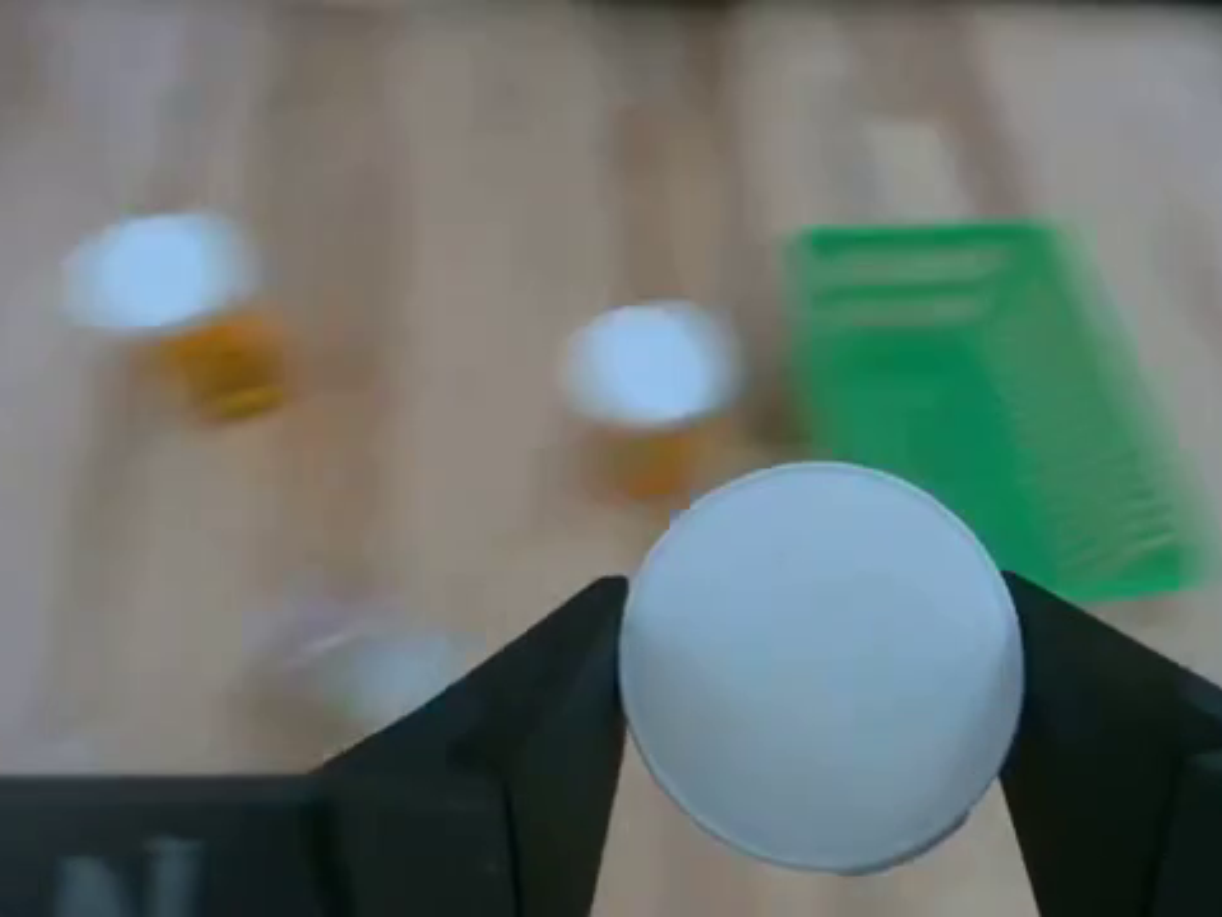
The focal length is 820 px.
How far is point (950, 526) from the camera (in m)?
0.088
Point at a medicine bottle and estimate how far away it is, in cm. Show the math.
Position in the image: (818, 668)
Edges: (821, 462), (821, 869)
Span in the image = 869 - 462 = 407 px
Actual span ≈ 4.1 cm
Distance = focal length · actual span / span in the image = 820 · 4.1 / 407 = 8.3 cm
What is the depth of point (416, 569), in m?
0.284
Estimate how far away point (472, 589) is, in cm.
28.4
